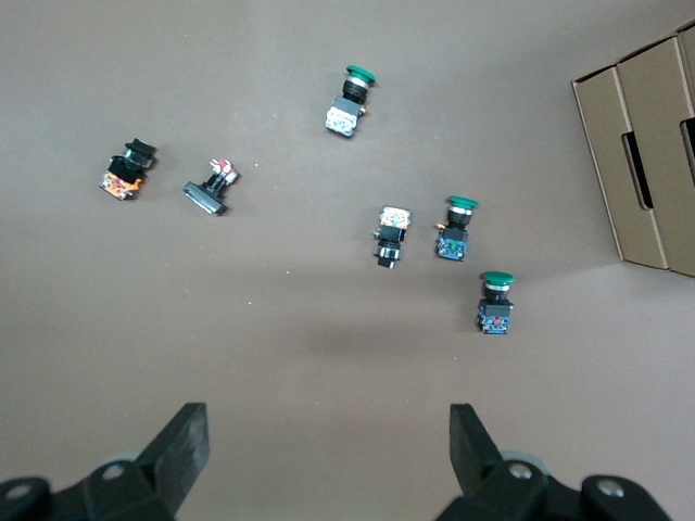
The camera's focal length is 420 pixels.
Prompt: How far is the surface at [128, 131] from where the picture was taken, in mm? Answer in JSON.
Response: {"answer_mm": 536}

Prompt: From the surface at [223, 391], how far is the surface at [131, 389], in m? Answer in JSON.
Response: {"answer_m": 0.131}

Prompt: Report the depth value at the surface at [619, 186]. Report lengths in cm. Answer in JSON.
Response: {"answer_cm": 50.1}

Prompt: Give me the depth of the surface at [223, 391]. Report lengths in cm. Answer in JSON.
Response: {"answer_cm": 59.1}

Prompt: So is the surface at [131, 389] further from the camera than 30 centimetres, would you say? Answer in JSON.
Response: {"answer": true}

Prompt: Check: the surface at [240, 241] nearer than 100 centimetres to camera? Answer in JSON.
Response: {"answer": true}

